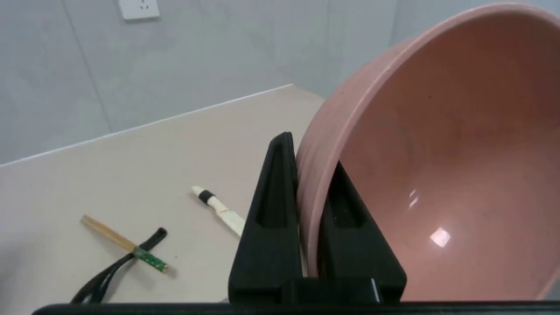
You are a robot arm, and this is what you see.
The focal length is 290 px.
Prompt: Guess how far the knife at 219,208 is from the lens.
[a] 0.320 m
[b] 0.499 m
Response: b

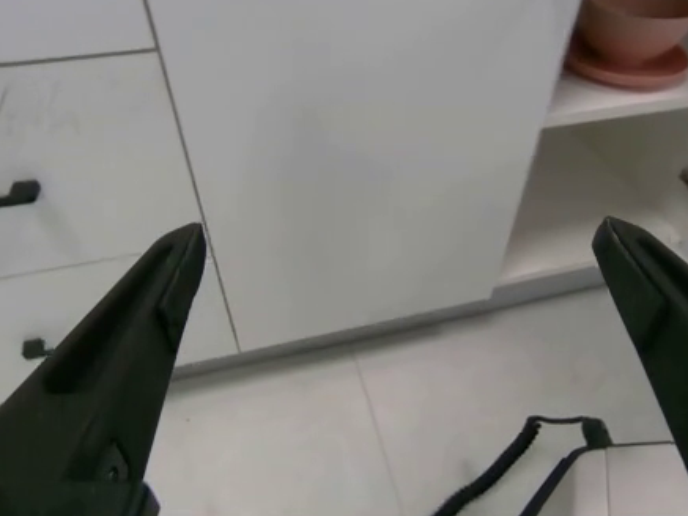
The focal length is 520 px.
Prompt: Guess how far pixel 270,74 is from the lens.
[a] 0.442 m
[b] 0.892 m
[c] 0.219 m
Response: a

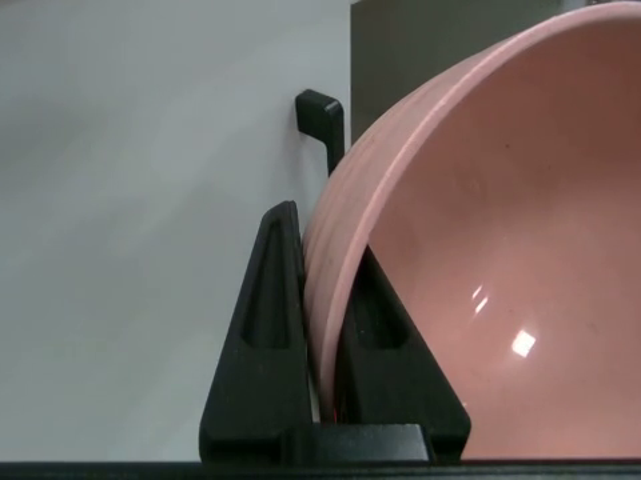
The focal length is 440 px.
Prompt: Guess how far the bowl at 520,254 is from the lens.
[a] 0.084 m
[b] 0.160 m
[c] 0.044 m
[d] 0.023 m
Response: b

